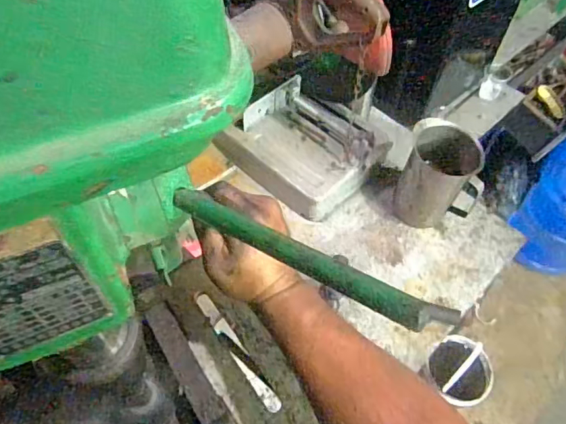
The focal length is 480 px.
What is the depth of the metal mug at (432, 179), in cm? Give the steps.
Edge pixels: (450, 122), (418, 228)
Real size ≈ 21.6 cm
Size in pixels = √((450 − 418)² + (228 − 122)²) = 111 px
Depth = focal length × real size ÷ size in pixels = 480 × 21.6 ÷ 111 = 93.4 cm
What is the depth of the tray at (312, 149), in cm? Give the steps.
Edge pixels: (250, 105), (360, 189)
Real size ≈ 29.8 cm
Size in pixels = √((360 − 250)² + (189 − 105)²) = 138 px
Depth = focal length × real size ÷ size in pixels = 480 × 29.8 ÷ 138 = 103.7 cm
